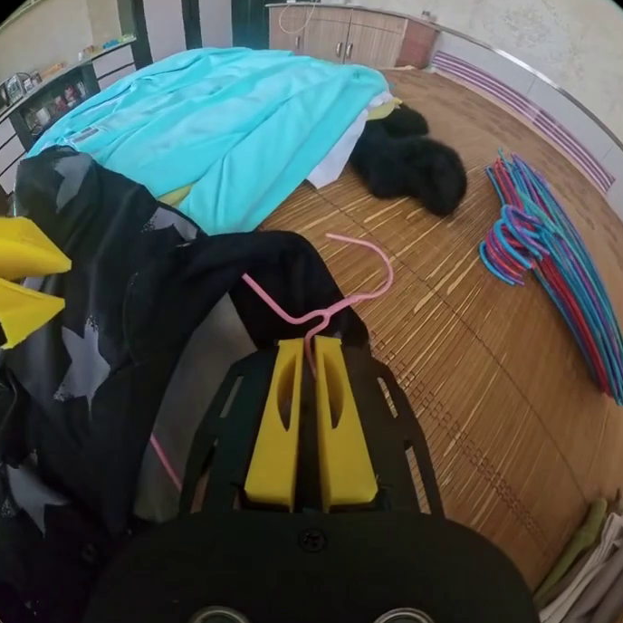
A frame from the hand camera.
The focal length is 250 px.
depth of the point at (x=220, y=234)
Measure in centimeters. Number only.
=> 23
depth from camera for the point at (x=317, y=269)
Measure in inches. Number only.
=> 10
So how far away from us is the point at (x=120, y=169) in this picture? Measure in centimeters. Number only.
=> 24
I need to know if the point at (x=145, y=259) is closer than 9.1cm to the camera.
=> Nope.
